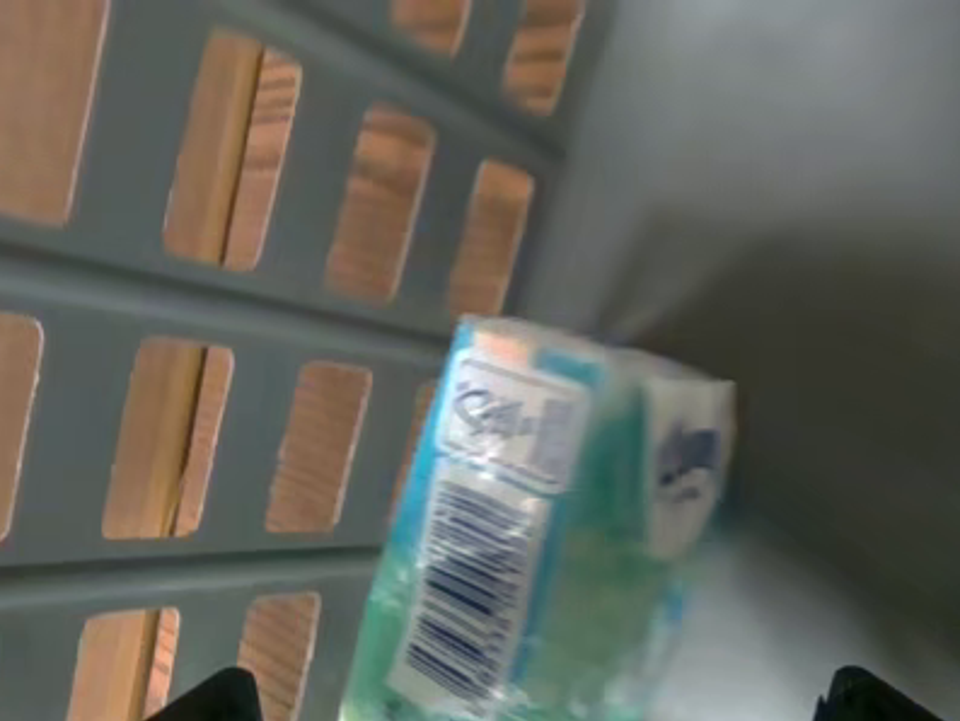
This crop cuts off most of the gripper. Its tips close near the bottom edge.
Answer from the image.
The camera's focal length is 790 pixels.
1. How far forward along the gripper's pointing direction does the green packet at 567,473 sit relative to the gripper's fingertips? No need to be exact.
Something like 1 centimeter.
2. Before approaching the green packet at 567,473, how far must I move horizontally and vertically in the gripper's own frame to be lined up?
It's 0.5 centimeters to the right and 2.8 centimeters up.
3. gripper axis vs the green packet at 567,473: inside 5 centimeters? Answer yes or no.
Yes
